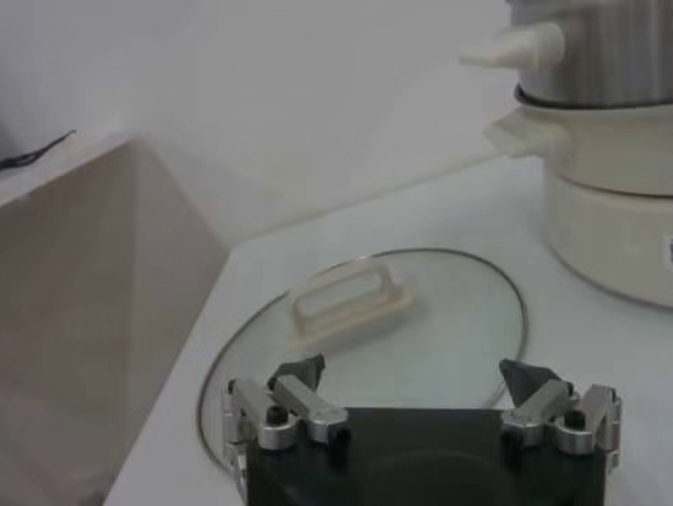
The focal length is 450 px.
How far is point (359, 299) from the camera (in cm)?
37.0
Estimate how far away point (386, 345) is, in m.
0.368
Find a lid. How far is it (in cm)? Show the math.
Position in the image: (411, 316)
Edge pixels: (206, 378), (524, 311)
Span in pixels = √((524 - 206)² + (378 - 311)²) = 325 px
True span ≈ 28.0 cm
Depth = focal length · true span / span in pixels = 450 · 28.0 / 325 = 38.8 cm
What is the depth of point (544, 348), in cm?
31.8
